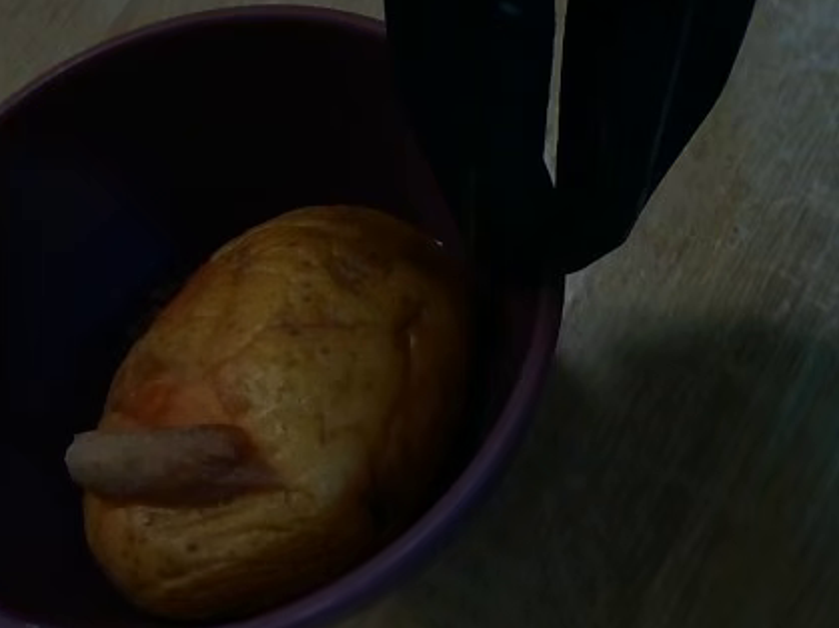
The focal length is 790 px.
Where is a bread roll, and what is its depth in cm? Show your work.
Location: (283, 409)
Endpoints: (116, 583), (445, 253)
Apparent size = √((445 − 116)² + (583 − 253)²) = 466 px
Actual size ≈ 7.0 cm
Depth = focal length × actual size ÷ apparent size = 790 × 7.0 ÷ 466 = 11.9 cm
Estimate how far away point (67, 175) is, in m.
0.14
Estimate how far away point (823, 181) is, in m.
0.18
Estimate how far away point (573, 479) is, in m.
0.16
